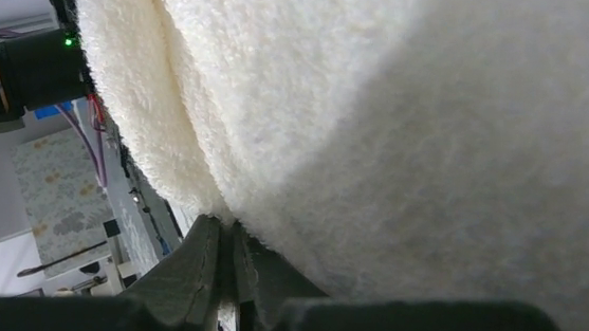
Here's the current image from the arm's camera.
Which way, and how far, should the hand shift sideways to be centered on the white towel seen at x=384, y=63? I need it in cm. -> right 2.5
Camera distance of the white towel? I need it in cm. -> 7.1
